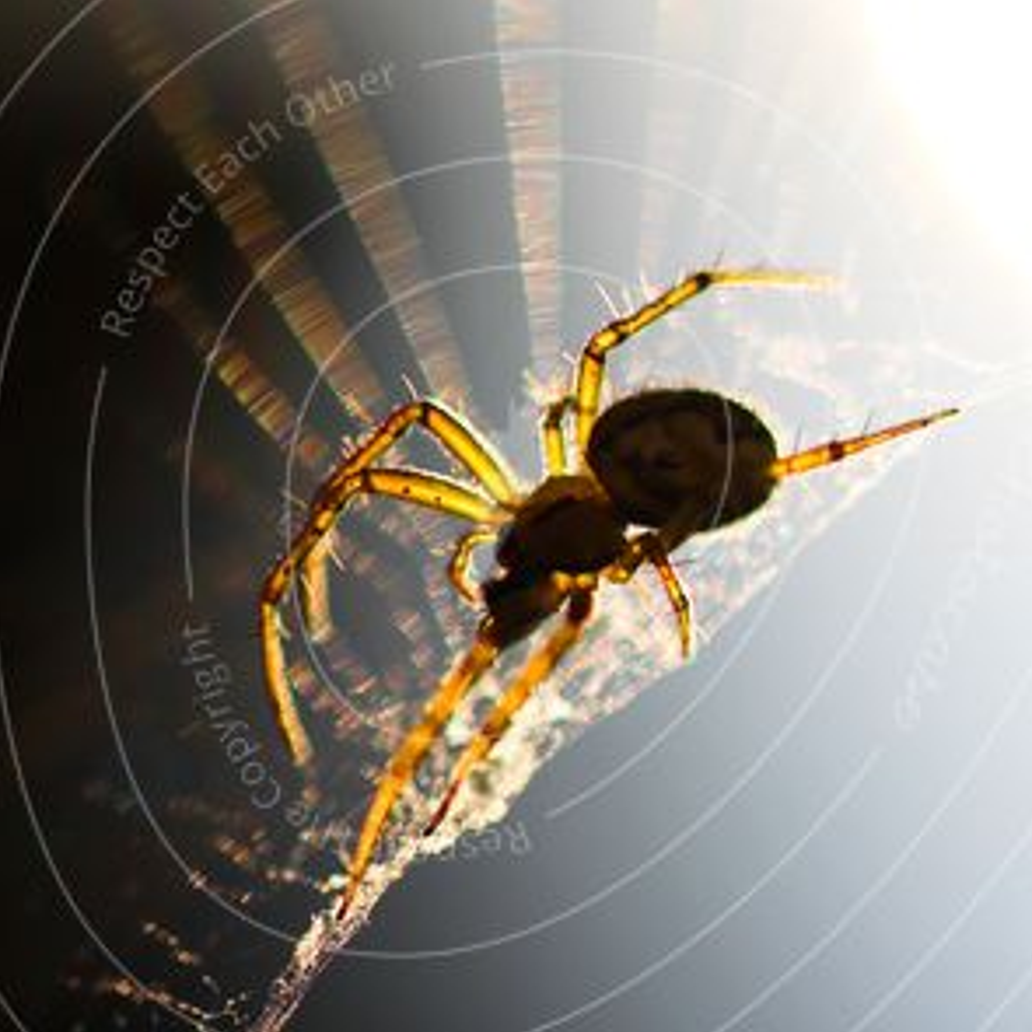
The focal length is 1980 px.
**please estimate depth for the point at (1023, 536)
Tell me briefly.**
From the lens, the point at (1023, 536) is about 2.1 inches away.

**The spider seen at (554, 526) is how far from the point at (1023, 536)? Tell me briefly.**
The distance of the point at (1023, 536) from the spider seen at (554, 526) is about 0.6 inches.

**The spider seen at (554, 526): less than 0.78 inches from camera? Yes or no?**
no

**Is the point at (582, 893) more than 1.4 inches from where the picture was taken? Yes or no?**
yes

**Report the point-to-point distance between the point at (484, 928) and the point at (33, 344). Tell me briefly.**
From the point at (484, 928) to the point at (33, 344) it is 0.7 inches.

